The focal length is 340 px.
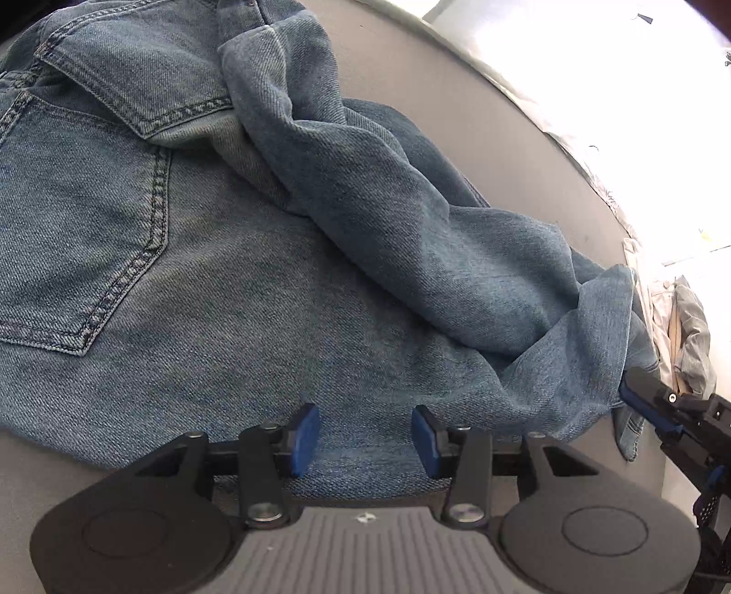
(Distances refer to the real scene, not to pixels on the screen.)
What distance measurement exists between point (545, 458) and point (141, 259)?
171mm

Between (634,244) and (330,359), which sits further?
(634,244)

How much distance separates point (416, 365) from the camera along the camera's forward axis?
190 millimetres

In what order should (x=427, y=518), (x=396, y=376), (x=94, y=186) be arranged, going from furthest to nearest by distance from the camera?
(x=396, y=376), (x=94, y=186), (x=427, y=518)

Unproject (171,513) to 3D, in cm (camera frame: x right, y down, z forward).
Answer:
(-3.9, 3.7, 5.4)

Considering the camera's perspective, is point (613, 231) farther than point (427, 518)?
Yes

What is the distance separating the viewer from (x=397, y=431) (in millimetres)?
172

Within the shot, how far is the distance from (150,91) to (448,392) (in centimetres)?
23.1

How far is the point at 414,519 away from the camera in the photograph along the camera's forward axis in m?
0.06

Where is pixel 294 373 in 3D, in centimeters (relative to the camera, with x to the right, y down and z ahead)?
(-3.3, 2.0, 15.8)

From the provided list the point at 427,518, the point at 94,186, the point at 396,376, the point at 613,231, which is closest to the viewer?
the point at 427,518

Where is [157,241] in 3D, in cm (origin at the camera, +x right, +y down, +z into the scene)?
(-9.5, -4.1, 13.2)

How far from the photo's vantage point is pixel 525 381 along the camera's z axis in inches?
7.82

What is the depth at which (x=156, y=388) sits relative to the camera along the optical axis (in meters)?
0.12

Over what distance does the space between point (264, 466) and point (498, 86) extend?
20.46 inches

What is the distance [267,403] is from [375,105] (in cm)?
18.4

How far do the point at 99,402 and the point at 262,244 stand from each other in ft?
0.35

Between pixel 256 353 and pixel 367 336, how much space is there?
5.9 cm

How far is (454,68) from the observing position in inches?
12.60

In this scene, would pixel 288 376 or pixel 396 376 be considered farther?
pixel 396 376

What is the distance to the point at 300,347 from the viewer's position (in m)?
0.16

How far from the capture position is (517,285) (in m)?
0.22

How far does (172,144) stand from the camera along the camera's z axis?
130 millimetres
